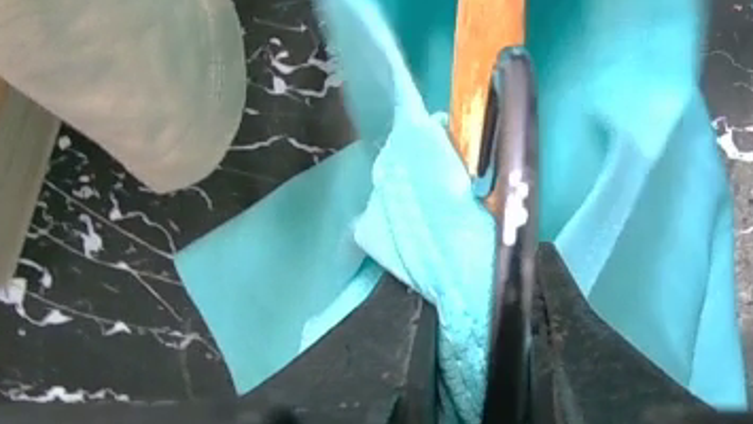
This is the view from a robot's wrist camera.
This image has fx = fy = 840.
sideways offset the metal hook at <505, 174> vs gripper Approximately 0.3 cm to the right.
